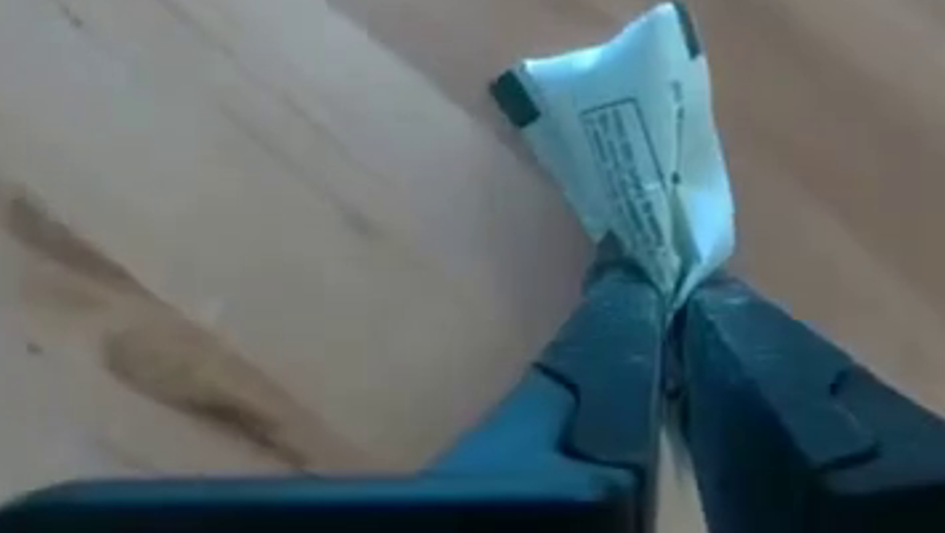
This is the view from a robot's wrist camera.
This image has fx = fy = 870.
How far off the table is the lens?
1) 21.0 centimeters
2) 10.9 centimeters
2) 10.9 centimeters

